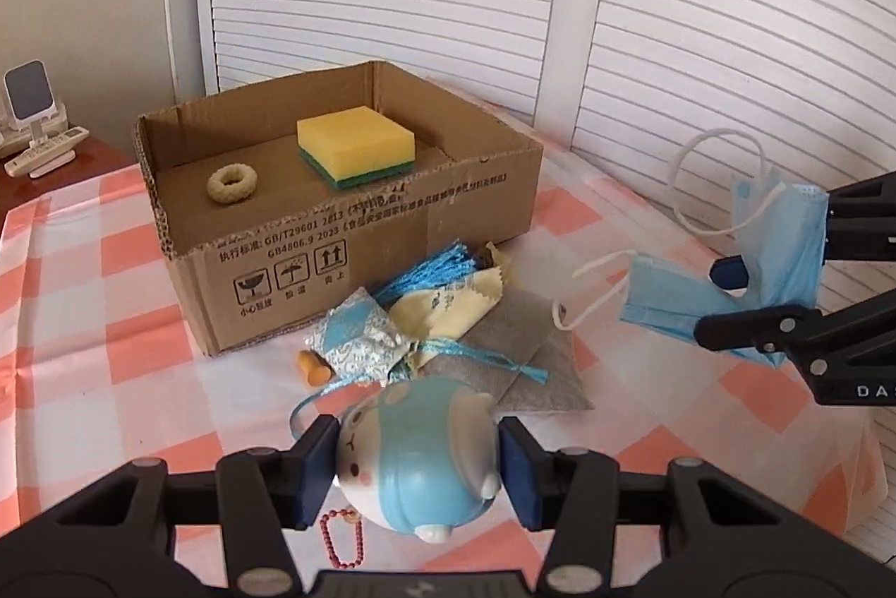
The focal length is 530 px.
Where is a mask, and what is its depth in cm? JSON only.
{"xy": [771, 245], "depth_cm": 18.2}
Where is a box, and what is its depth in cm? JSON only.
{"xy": [355, 252], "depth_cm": 30.6}
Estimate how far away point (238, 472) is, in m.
0.09
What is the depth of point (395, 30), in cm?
66.1
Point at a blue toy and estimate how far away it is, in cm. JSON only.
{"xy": [415, 464], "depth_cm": 12.3}
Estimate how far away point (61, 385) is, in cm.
26.6
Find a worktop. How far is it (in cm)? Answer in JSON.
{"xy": [73, 280], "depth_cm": 33.6}
